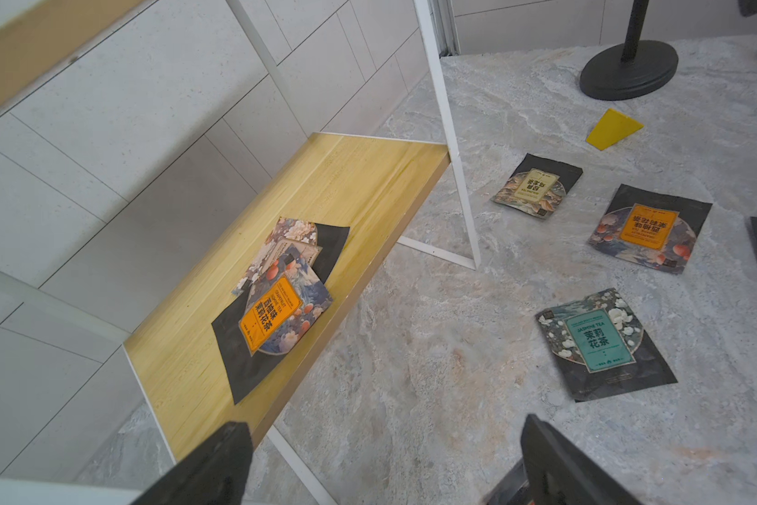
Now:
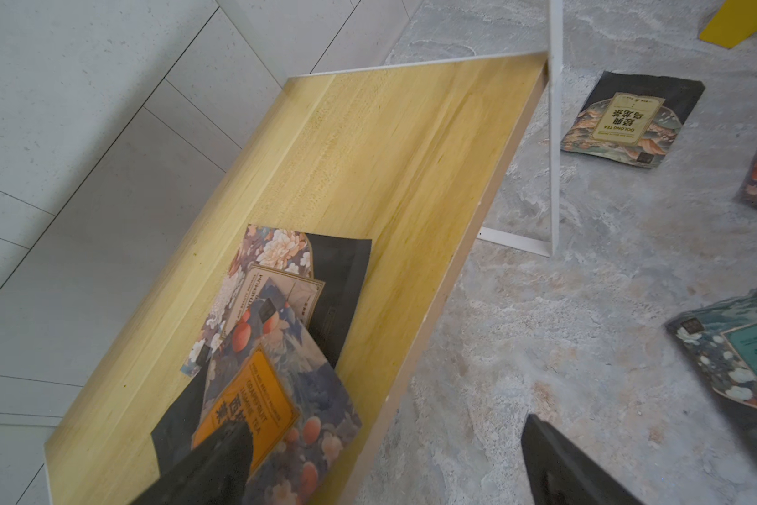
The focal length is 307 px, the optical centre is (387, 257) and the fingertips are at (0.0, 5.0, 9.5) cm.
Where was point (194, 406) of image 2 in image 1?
[241, 307]
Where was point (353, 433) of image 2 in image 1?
[329, 305]
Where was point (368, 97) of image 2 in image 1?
[360, 153]
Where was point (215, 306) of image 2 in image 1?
[255, 260]
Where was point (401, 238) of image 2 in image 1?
[365, 228]
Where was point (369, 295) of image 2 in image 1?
[345, 254]
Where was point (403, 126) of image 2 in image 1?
[376, 172]
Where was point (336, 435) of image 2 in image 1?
[321, 307]
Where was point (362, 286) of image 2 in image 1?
[342, 250]
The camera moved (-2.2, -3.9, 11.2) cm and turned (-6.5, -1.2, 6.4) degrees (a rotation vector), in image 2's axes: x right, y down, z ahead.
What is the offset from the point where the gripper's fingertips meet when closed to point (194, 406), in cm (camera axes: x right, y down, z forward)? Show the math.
In image 1: (241, 307)
Lens distortion: small
Corrected for the turn = (241, 307) rotated by (6.5, 1.2, -6.4) degrees = (255, 287)
Shift in y = 287 - 406 = -119 px
Pixels from centre = 287 - 257 = 30 px
Depth = (focal length × move down - pixels from centre × move ahead) / shift = (307 × (-3.9) - 30 × 11.2) / (-119) = (-1197.3 - 336) / (-119) = -1533.3 / (-119) = 12.9 cm
Right of the camera ≈ -8.1 cm
Down from the camera ≈ 5.8 cm
From the fingertips = (right, down, depth) - fingertips = (-8.1, 5.8, 12.9) - (0.0, 5.0, 9.5) = (-8.1, 0.8, 3.4) cm
Would the fingertips close on that exact spot? no
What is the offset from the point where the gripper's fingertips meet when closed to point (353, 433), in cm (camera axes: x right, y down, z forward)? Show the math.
In image 1: (329, 305)
Lens distortion: small
Corrected for the turn = (329, 305) rotated by (6.5, 1.2, -6.4) degrees = (340, 275)
Shift in y = 275 - 433 = -158 px
Pixels from centre = 275 - 257 = 18 px
Depth = (focal length × move down - pixels from centre × move ahead) / shift = (307 × (-3.9) - 18 × 11.2) / (-158) = (-1197.3 - 201.6) / (-158) = -1398.9 / (-158) = 8.9 cm
Right of the camera ≈ -1.0 cm
Down from the camera ≈ 4.7 cm
From the fingertips = (right, down, depth) - fingertips = (-1.0, 4.7, 8.9) - (0.0, 5.0, 9.5) = (-1.0, -0.3, -0.6) cm
Would the fingertips close on that exact spot? yes
